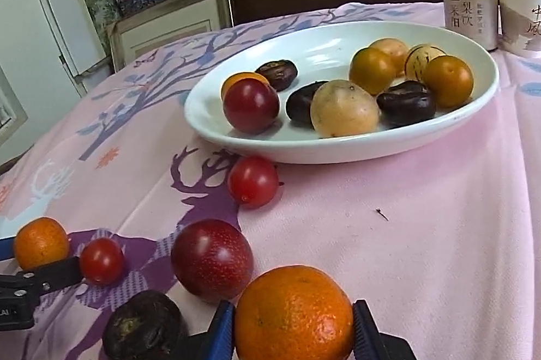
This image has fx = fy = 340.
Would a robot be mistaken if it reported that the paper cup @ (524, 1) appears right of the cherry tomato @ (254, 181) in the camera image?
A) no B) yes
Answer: A
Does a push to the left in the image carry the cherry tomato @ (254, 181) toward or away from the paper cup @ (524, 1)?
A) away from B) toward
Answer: A
